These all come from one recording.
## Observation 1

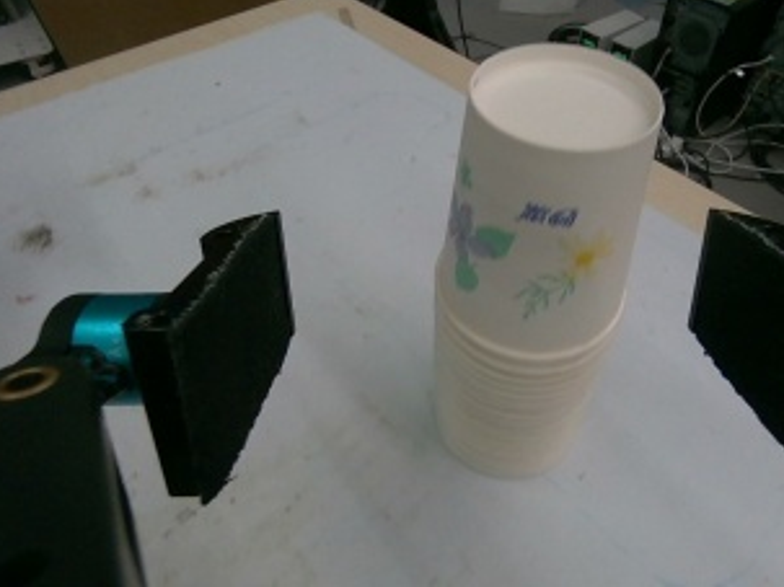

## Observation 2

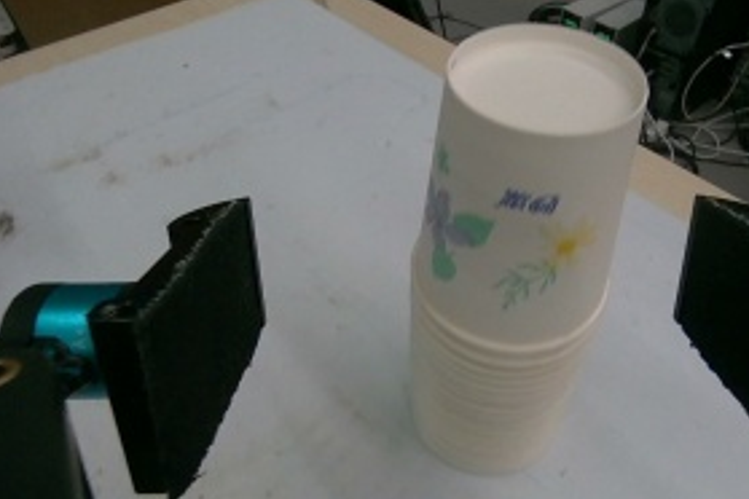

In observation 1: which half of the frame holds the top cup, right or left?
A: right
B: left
A
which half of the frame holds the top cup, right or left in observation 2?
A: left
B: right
B
